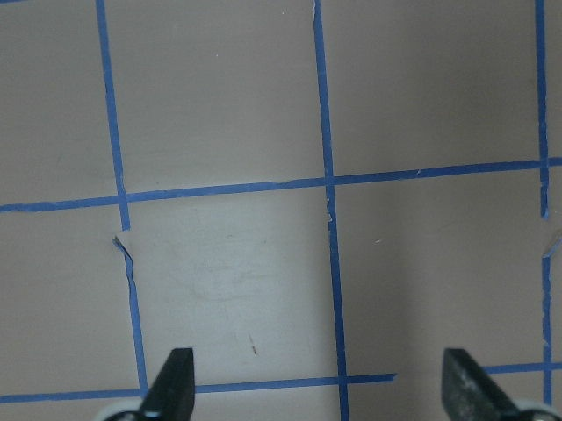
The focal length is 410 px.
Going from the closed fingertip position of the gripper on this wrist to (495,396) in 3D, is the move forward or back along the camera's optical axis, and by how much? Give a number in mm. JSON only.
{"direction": "back", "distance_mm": 48}

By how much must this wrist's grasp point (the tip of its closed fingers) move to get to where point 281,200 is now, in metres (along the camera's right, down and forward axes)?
(-0.016, -0.069, 0.309)

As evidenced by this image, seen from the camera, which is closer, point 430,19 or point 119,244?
point 430,19

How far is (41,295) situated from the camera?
48.8 cm

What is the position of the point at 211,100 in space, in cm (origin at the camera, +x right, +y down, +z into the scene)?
(-8.4, -12.4, 46.1)

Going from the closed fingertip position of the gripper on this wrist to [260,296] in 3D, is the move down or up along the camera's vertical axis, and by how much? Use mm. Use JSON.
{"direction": "down", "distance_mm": 45}

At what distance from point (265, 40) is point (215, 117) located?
0.336ft

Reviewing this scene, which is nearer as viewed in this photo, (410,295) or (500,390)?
(500,390)

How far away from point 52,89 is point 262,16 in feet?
0.836

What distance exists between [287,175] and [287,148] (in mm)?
31

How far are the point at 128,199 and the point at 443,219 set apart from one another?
36.6 cm

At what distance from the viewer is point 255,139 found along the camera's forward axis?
0.464 metres

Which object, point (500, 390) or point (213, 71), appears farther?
point (213, 71)

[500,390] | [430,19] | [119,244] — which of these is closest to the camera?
[500,390]

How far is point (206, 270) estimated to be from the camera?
48.0 centimetres

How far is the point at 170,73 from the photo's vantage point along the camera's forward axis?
460 mm

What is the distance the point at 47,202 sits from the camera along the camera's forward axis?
47.8 centimetres

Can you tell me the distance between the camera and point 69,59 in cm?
46.1

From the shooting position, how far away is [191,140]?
18.36 inches

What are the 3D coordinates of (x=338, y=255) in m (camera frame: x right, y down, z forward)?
(0.063, 0.054, 0.474)

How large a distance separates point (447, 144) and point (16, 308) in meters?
0.546

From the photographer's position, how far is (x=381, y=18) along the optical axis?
447mm

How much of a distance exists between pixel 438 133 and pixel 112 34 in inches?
15.12

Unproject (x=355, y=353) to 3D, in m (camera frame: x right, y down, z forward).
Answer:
(0.084, 0.172, 0.485)

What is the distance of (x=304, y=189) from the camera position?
1.535 ft

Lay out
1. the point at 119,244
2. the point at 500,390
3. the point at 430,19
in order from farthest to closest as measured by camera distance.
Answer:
the point at 119,244
the point at 430,19
the point at 500,390

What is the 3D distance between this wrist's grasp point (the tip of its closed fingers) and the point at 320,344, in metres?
0.342
